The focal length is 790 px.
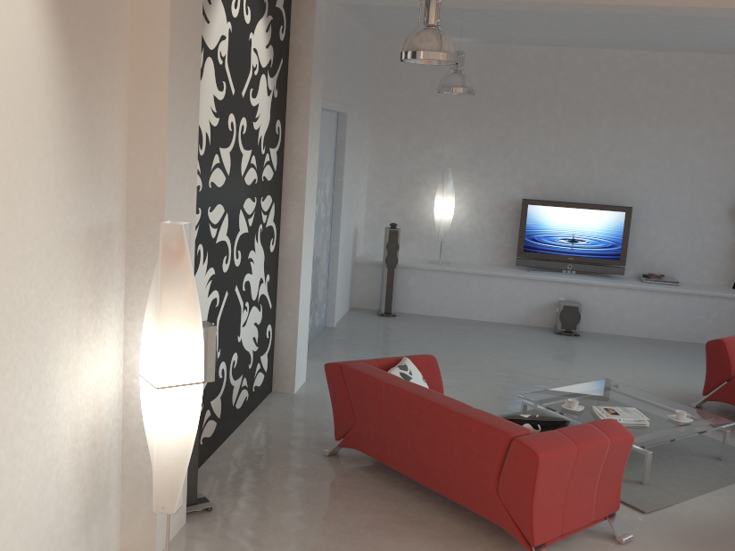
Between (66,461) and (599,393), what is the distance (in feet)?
14.4

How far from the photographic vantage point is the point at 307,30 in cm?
629

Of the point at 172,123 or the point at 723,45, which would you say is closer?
the point at 172,123

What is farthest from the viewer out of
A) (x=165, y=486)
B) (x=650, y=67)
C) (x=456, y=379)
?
(x=650, y=67)

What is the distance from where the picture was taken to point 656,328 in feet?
32.2

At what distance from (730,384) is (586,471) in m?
3.15

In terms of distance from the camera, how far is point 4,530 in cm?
305

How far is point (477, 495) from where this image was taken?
4.44 meters

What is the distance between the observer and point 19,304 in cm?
300

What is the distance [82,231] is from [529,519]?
2.66 metres

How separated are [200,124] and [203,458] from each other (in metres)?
2.20

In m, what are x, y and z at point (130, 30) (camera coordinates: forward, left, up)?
(3.65, 1.10, 1.14)

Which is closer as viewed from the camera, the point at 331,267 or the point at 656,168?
the point at 331,267

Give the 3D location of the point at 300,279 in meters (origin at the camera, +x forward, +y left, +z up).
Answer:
(6.62, 0.57, -0.03)

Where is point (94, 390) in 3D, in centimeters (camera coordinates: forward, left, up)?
(366, 127, -54)

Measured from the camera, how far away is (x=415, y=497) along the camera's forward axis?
4987mm

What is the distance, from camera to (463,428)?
4.39 metres

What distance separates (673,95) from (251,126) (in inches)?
255

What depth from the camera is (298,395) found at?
22.2ft

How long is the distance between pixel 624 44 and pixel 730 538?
6395mm

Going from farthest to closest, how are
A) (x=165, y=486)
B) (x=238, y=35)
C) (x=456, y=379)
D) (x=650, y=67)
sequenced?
(x=650, y=67) → (x=456, y=379) → (x=238, y=35) → (x=165, y=486)

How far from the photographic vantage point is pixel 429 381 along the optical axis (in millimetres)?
5660

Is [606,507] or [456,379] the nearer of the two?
[606,507]
